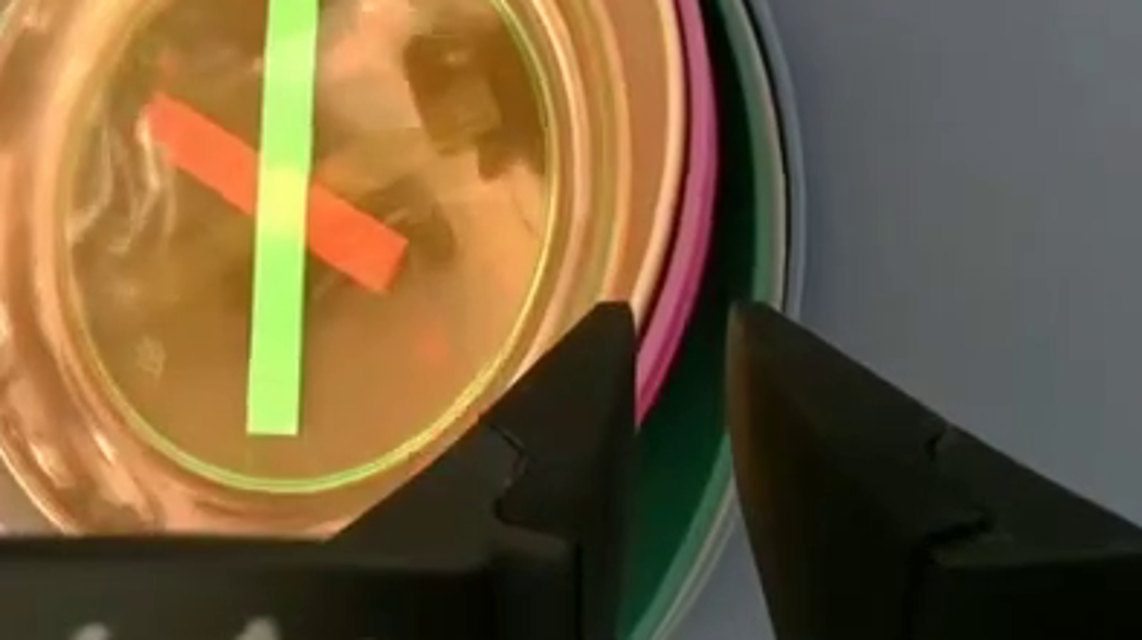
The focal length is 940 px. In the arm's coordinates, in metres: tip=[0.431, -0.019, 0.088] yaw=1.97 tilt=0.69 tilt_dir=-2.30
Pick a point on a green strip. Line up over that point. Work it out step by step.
Green strip: pixel (276, 360)
Going straight down, the gripper lands at: (797, 396)
Offset right in the image ~ -0.098 m
Offset up in the image ~ 0.007 m
Image right, in the arm's axes = (cos(yaw), sin(yaw)) = (cos(1.97), sin(1.97)) = (-0.389, 0.921)
Image up, in the arm's axes = (-sin(yaw), cos(yaw)) = (-0.921, -0.389)
Move = offset right * image right + offset up * image up = -0.098 * (-0.389, 0.921) + 0.007 * (-0.921, -0.389) = (0.032, -0.093) m
Goal = tip + move = (0.431, -0.019) + (0.032, -0.093) = (0.463, -0.112) m
Length of the move = sqrt(0.032**2 + (-0.093)**2) = 0.098 m
Lined up before moving (within 0.02 m)? 0.098 >= 0.02, so no
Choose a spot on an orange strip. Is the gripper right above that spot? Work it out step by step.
Orange strip: pixel (352, 241)
Going straight down, the gripper lands at: (797, 396)
Offset right in the image ~ -0.081 m
Offset up in the image ~ 0.030 m
Image right, in the arm's axes = (cos(yaw), sin(yaw)) = (cos(1.97), sin(1.97)) = (-0.389, 0.921)
Image up, in the arm's axes = (-sin(yaw), cos(yaw)) = (-0.921, -0.389)
Move = offset right * image right + offset up * image up = -0.081 * (-0.389, 0.921) + 0.030 * (-0.921, -0.389) = (0.004, -0.086) m
Goal = tip + move = (0.431, -0.019) + (0.004, -0.086) = (0.435, -0.105) m
Length of the move = sqrt(0.004**2 + (-0.086)**2) = 0.086 m
Lined up (within 0.02 m)? 0.086 >= 0.02, so no
